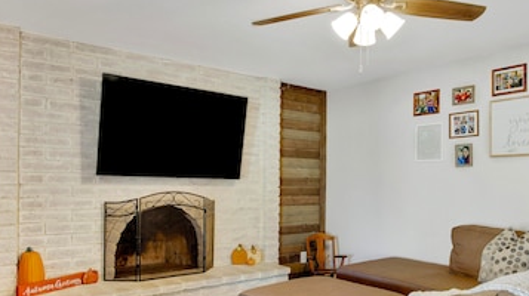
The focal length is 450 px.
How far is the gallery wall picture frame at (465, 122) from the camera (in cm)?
403.7
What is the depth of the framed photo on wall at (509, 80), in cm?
371.5
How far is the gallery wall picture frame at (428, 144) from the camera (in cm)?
433.2
